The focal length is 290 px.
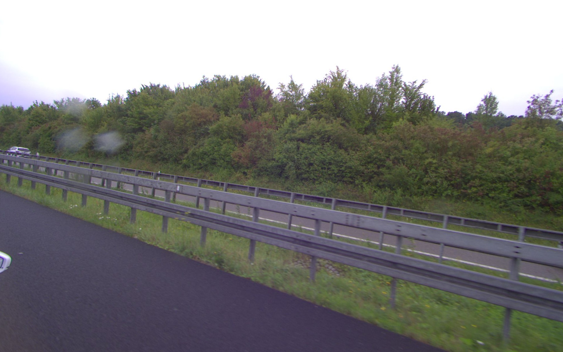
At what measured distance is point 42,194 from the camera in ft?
31.3

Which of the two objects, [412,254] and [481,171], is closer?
[412,254]

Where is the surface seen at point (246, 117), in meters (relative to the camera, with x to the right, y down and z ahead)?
(-4.18, -7.32, 32.99)

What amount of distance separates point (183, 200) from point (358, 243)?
7.65m

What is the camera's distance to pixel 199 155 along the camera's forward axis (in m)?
29.7

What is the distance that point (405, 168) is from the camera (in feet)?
61.5

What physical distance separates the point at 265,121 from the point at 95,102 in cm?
5668

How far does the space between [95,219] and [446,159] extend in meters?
20.3

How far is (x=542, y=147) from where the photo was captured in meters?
18.5

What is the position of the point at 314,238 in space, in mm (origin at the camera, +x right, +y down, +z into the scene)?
(881, 1467, 8107)

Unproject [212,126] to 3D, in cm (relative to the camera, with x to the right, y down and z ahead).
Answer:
(-717, -567, 2965)

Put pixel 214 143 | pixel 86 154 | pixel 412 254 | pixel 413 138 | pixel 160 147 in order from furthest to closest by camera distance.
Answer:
1. pixel 86 154
2. pixel 160 147
3. pixel 214 143
4. pixel 413 138
5. pixel 412 254

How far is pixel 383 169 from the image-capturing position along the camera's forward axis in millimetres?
20946

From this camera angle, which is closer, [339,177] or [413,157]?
[413,157]

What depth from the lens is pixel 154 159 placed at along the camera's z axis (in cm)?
3409

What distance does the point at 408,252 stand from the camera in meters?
7.42

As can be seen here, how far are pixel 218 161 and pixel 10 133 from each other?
2462 inches

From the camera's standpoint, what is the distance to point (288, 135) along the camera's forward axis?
83.6 feet

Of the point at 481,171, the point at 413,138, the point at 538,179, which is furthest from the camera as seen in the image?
the point at 413,138

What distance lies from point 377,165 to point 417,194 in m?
3.30

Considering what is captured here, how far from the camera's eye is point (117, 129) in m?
39.4

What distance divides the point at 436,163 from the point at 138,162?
3195cm
